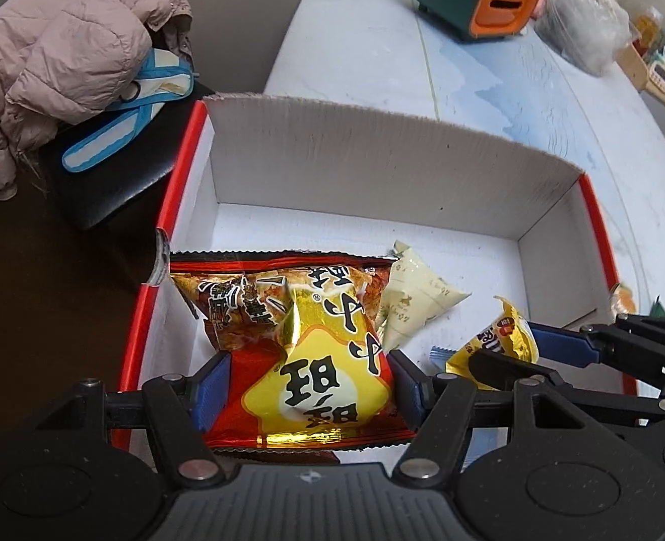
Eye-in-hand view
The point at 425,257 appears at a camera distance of 299 mm.
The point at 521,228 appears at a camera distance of 304 mm.
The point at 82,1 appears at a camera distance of 485 mm.
